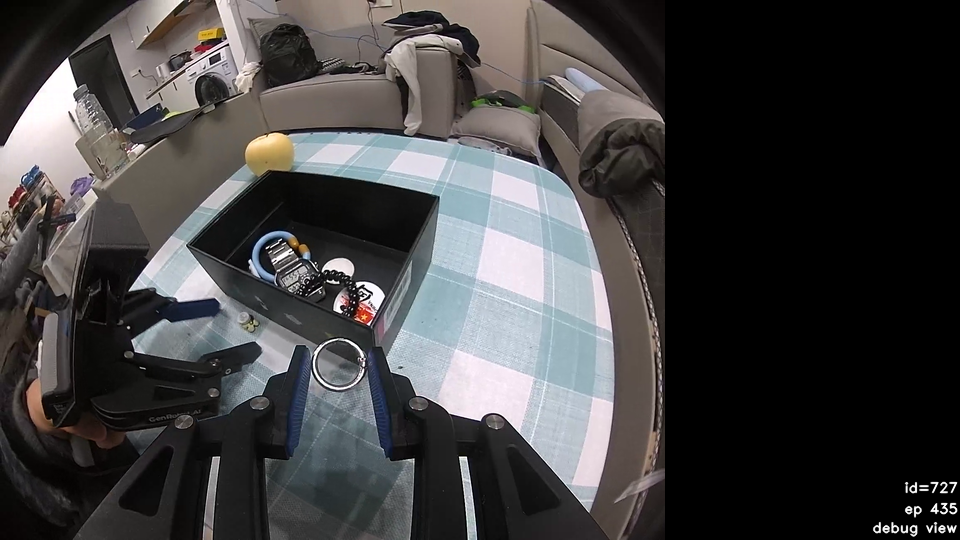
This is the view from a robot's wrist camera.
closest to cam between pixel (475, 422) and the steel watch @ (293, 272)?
pixel (475, 422)

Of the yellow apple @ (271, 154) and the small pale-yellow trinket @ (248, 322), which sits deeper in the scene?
the yellow apple

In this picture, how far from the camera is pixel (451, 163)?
roughly 327 mm

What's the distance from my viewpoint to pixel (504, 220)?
roughly 244 mm

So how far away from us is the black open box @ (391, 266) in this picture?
roughly 228 mm

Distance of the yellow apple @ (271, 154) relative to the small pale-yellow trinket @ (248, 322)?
roughly 246 mm

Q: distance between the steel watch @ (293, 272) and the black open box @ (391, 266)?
roughly 87 mm

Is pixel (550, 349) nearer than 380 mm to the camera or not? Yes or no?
yes

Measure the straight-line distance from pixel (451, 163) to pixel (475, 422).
roughly 369 mm

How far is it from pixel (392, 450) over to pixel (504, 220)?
roughly 280 mm

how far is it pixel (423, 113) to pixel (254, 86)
roughly 1060 mm

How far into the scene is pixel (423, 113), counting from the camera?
roughly 974 mm

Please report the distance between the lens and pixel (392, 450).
roughly 63 mm

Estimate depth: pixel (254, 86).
roughly 1180 mm

